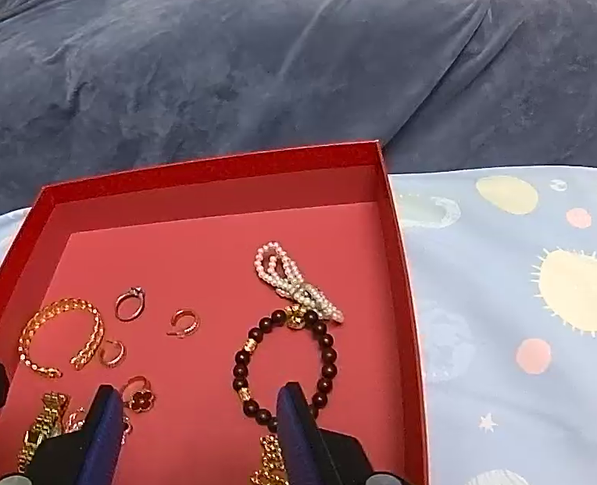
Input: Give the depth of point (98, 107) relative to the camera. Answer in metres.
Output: Around 0.732 m.
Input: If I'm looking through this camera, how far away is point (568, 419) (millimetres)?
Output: About 205 mm from the camera.
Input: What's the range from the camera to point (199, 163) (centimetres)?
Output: Somewhere near 30.4 cm.
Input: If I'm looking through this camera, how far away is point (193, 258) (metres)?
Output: Its depth is about 0.310 m.
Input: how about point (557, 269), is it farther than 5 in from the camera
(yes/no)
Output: Yes
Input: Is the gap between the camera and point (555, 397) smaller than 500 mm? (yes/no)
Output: Yes
